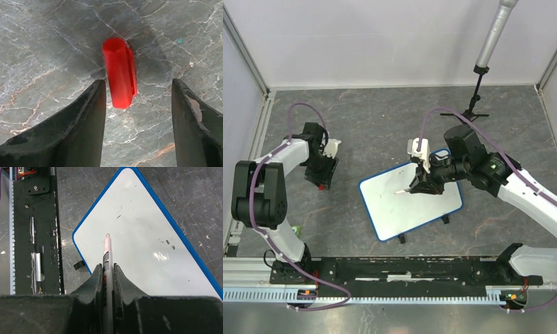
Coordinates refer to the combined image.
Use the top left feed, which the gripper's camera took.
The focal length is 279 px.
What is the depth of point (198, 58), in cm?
14.8
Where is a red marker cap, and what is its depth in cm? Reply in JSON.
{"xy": [120, 72], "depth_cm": 13.9}
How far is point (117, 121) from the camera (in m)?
0.179
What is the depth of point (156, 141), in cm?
19.8
